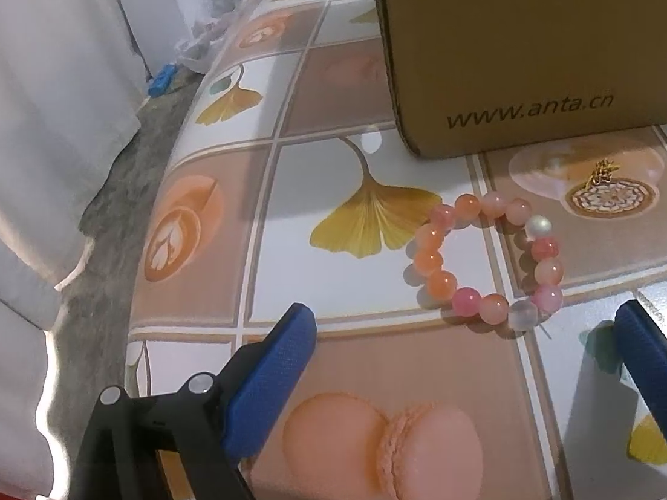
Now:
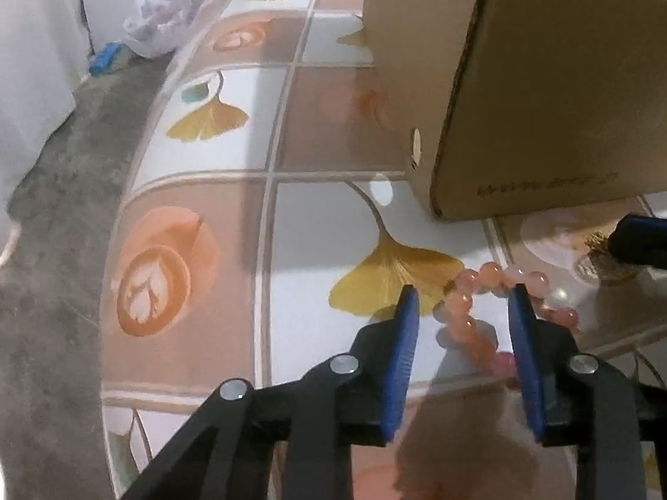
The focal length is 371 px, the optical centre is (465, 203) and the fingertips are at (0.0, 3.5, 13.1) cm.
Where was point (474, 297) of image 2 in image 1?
[451, 231]
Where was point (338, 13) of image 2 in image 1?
out of view
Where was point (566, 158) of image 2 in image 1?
[539, 81]
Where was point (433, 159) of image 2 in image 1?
[389, 94]
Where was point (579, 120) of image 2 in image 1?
[535, 36]
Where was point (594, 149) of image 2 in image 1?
[567, 67]
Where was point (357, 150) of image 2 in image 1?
[354, 109]
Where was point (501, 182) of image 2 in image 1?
[472, 111]
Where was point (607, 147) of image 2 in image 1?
[583, 63]
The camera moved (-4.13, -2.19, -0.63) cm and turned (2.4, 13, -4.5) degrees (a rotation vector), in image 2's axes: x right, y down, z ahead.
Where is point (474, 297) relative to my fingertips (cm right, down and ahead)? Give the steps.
Same point in image 1: (451, 231)
Lens distortion: small
Without the rotation = (451, 231) rotated by (-2.4, -13, 4.5) degrees = (361, 243)
Parallax in x = 361 - 474 = -113 px
Pixels from centre = 361 - 465 = -104 px
Depth = (focal length × move right - pixels from centre × move ahead) / parallax = (371 × (-4.13) - (-104) × (-0.63)) / (-113) = (-1532.23 - 65.52) / (-113) = -1597.75 / (-113) = 14.1 cm
Right of the camera = (x - centre x) × depth / focal length = (474 - 465) × 14.1 / 371 = 0.3 cm
Down from the camera = (y - centre y) × depth / focal length = (297 - 203) × 14.1 / 371 = 3.6 cm
Offset = (right, down, depth) - fingertips = (0.3, 3.6, 14.1) - (0.0, 3.5, 13.1) = (0.3, 0.1, 1.0) cm
Between the fingers? maybe
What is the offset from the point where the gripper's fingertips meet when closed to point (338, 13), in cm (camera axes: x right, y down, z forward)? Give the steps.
Same point in image 1: out of view, so can't triangulate
Depth by eye ≈ 27.0 cm
Right of the camera ≈ -10.7 cm
Down from the camera ≈ -16.0 cm
Offset = (right, down, depth) - fingertips = (-10.7, -16.0, 27.0) - (0.0, 3.5, 13.1) = (-10.7, -19.5, 13.9) cm
Between the fingers? no
